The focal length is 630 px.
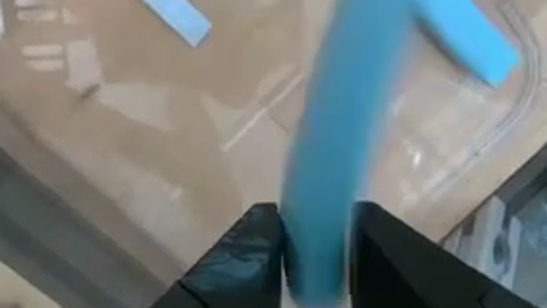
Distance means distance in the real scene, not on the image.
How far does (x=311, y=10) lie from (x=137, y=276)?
108mm

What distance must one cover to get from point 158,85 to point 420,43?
8.9cm

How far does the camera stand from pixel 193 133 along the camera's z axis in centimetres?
20.7

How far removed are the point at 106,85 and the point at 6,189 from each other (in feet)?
0.15

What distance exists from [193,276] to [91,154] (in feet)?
0.45

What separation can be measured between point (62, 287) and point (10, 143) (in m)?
0.05

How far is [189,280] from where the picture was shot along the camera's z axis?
75 mm

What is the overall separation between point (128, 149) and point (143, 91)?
0.02m

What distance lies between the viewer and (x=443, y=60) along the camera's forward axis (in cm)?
21.5

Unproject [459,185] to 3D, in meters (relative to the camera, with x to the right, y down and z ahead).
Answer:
(0.067, 0.011, 0.230)

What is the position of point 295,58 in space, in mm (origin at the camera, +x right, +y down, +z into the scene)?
(7, -32, 206)

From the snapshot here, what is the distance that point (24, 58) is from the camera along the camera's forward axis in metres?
0.19

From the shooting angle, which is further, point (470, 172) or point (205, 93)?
point (470, 172)

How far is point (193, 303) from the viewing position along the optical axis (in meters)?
0.07

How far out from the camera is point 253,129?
8.30 inches

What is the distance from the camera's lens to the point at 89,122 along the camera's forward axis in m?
0.20

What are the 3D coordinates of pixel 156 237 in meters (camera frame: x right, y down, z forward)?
(-0.040, 0.029, 0.215)

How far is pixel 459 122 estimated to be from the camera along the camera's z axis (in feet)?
0.74

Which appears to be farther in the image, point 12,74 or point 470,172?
point 470,172

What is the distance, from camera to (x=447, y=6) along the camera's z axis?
20.3 centimetres
